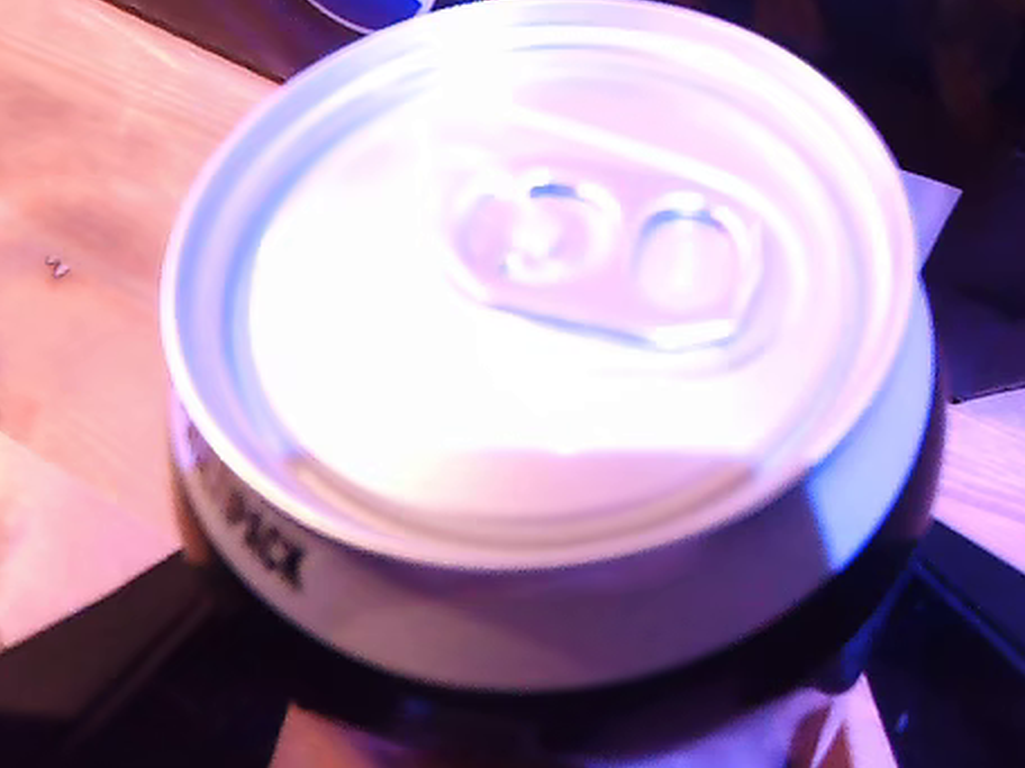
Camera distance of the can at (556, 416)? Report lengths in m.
Depth: 0.076 m.
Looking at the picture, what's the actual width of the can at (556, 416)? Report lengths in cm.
6.1 cm or so.
